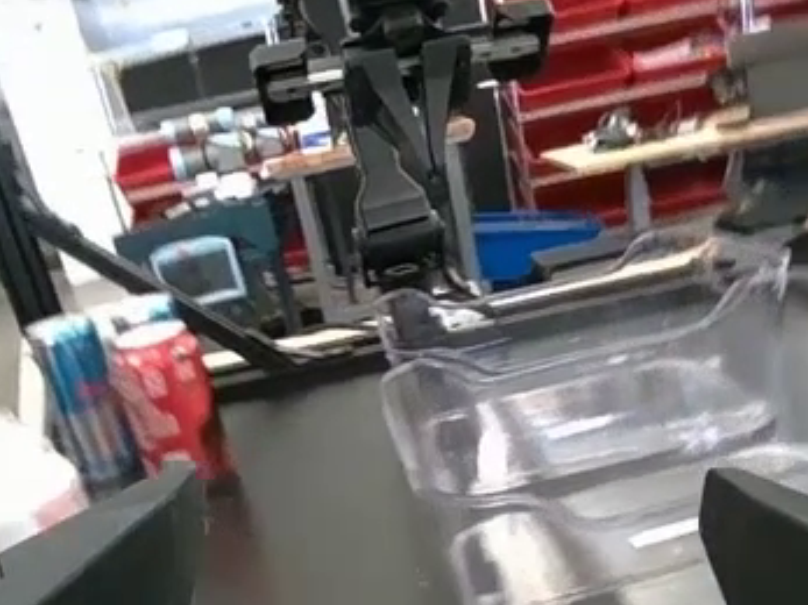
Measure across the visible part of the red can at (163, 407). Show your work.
Actual span: about 6.4 cm
Opposite edges: (129, 418), (214, 392)
Span in pixels = sqrt((214 - 129)^2 + (418 - 392)^2) = 89 px
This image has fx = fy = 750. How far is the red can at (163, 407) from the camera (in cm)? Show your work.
Depth = focal length * actual span / span in pixels = 750 * 6.4 / 89 = 53.9 cm
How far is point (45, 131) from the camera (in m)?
3.987
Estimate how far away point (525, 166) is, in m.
3.073
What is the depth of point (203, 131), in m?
2.864
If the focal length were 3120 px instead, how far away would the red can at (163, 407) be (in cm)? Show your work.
Depth = focal length * actual span / span in pixels = 3120 * 6.4 / 89 = 224.4 cm
